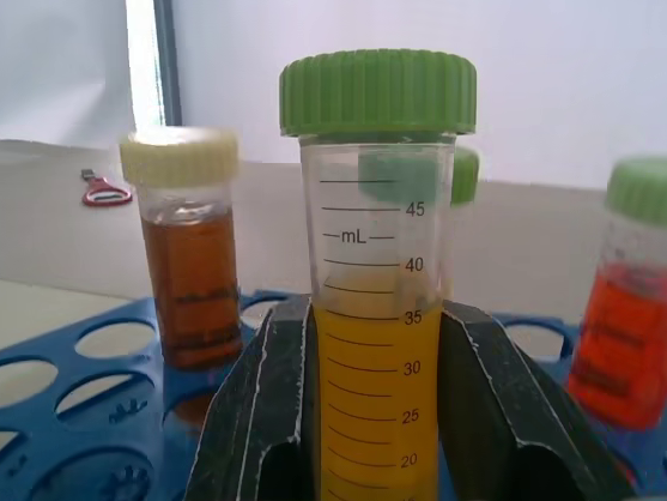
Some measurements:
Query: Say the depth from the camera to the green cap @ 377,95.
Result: 0.069 m.
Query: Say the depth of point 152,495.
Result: 0.111 m.
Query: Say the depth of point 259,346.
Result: 0.074 m.
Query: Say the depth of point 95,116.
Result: 0.914 m.
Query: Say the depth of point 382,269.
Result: 0.077 m.
